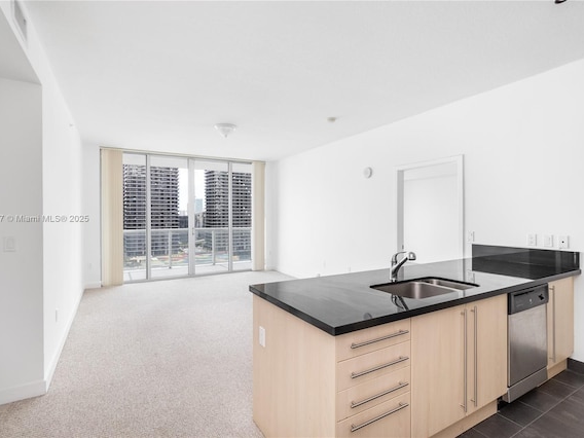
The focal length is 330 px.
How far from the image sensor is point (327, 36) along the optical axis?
2351 millimetres

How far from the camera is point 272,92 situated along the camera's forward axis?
3.37 m

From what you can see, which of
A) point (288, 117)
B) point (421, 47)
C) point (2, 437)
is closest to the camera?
point (2, 437)

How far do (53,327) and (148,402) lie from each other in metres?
1.26

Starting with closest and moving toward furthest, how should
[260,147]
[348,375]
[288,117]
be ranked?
[348,375] < [288,117] < [260,147]

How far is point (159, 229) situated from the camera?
6675 millimetres

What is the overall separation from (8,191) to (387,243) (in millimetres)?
4063

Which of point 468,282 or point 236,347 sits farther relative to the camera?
point 236,347

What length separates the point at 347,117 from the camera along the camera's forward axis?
4249mm

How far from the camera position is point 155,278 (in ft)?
21.7

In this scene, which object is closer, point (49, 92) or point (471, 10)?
point (471, 10)

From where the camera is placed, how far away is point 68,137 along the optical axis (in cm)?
389

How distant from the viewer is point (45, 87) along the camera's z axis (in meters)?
2.55

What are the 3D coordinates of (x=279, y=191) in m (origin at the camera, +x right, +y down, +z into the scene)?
(-0.30, -0.64, 7.60)

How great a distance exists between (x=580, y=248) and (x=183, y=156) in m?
6.36

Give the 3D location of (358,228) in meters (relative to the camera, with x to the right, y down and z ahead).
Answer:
(1.03, 0.15, 5.12)

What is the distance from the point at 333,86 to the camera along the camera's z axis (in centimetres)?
325

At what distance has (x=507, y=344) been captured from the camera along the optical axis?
2.16 m

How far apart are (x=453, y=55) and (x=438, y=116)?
4.29 ft

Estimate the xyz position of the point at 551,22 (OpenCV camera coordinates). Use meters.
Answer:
(1.73, -1.31, 2.21)

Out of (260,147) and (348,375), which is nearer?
(348,375)

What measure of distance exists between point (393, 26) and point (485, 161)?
1.88 metres

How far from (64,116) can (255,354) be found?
343 cm
